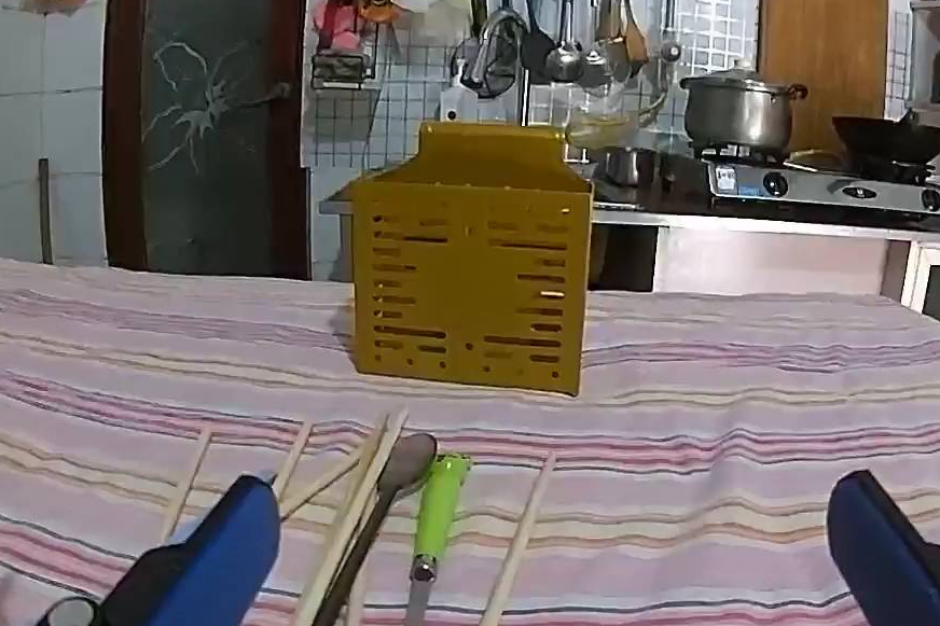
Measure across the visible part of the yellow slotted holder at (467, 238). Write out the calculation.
Physical span ≈ 15.3 cm
Edges: (352, 245), (587, 263)
Span in the image = √((587 − 352)² + (263 − 245)²) = 236 px
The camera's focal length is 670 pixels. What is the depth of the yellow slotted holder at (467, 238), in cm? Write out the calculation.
Depth = focal length × physical span ÷ span in the image = 670 × 15.3 ÷ 236 = 43.4 cm
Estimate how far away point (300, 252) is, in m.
1.730
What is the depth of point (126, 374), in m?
0.389
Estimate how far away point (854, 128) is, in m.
1.475
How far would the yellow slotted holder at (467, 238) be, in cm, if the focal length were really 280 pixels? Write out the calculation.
Depth = focal length × physical span ÷ span in the image = 280 × 15.3 ÷ 236 = 18.2 cm
